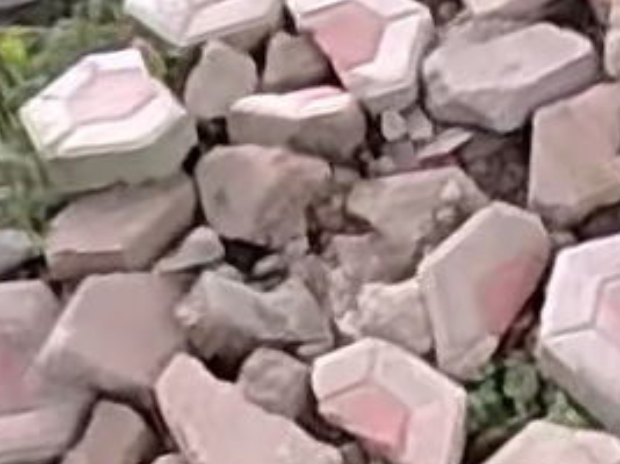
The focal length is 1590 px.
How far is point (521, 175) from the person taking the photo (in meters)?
1.724

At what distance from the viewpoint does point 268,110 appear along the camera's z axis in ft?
5.655

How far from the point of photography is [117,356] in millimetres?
1626

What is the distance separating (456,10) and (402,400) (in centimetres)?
50.5

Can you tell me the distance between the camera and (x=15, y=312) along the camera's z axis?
1.667 m

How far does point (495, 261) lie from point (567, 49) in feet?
0.909

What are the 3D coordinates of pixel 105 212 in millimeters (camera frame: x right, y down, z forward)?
(-210, -21, 1717)

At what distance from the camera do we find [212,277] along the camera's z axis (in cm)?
167.9

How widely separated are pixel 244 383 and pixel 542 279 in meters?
0.314

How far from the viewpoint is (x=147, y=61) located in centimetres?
183.1

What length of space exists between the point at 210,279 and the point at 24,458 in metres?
0.250

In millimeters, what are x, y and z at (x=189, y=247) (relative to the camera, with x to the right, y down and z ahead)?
(-123, 15, 1698)

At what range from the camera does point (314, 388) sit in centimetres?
159.1

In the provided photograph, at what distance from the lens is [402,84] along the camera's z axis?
68.91 inches

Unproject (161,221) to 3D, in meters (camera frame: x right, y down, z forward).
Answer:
(-0.152, -0.011, 1.705)

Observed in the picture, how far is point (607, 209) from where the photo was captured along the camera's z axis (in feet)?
5.467
